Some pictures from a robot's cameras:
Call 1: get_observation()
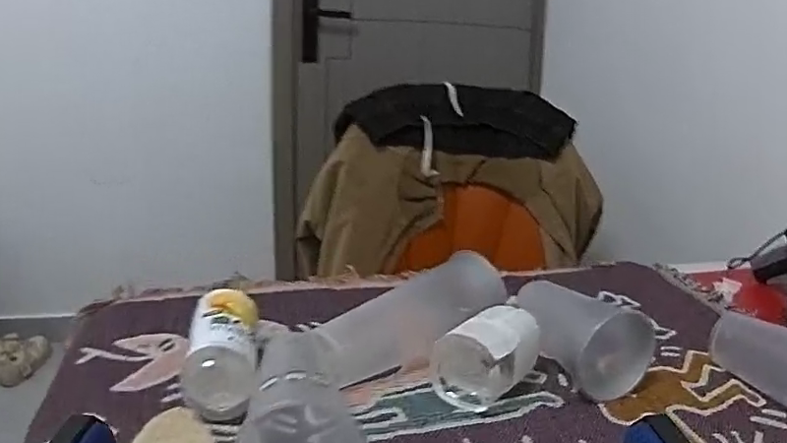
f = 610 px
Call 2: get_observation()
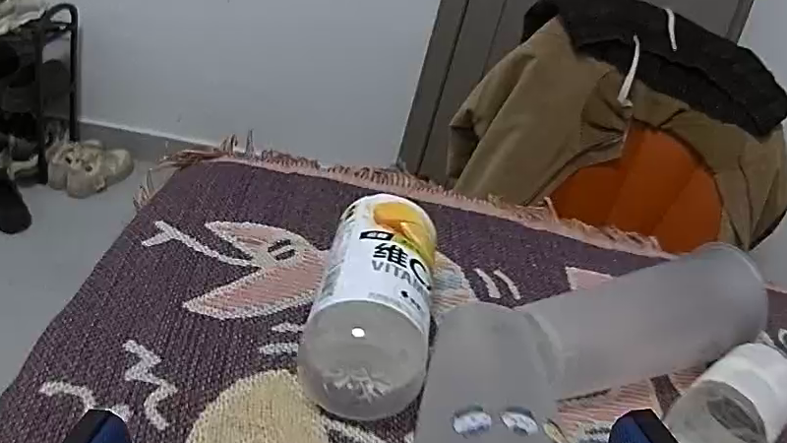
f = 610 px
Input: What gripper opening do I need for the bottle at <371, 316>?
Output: Approximately 5.8 cm.
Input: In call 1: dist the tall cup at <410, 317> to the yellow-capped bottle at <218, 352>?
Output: Approximately 17.7 cm.
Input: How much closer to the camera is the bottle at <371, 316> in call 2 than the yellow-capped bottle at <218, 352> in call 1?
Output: 18.7 cm.
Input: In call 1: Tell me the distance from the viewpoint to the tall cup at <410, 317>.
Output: Approximately 54.5 cm.
